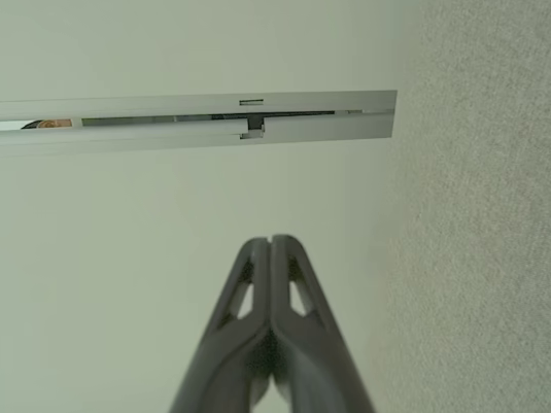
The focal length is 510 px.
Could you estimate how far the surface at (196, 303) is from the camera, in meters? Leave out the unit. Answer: 0.946
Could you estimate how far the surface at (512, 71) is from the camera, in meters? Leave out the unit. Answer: 0.240
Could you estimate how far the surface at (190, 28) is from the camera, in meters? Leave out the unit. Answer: 0.689
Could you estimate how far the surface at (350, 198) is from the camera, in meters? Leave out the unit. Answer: 0.855
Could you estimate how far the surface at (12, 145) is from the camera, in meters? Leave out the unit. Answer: 0.751
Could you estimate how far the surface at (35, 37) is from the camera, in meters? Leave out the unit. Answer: 0.677
